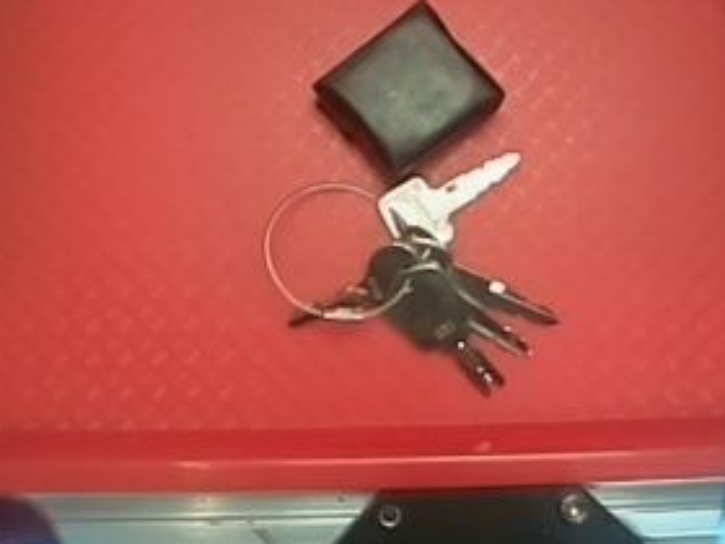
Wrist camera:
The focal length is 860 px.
Give me the depth of the surface at 482,470. Answer in cm. Tell me briefly.
Maybe 28.1 centimeters.

Need depth of the surface at 708,265 from the camera. Answer in cm. Tell me briefly.
That's 29.6 centimeters.

Tell me how far into the scene the surface at 638,91 sits, measured from the camera. Answer in cm. Tell me briefly.
It's 30.1 centimeters away.

Could you estimate how far the surface at 609,68 is from the camera (cm)? Tell me briefly.
It's about 30.2 centimeters away.

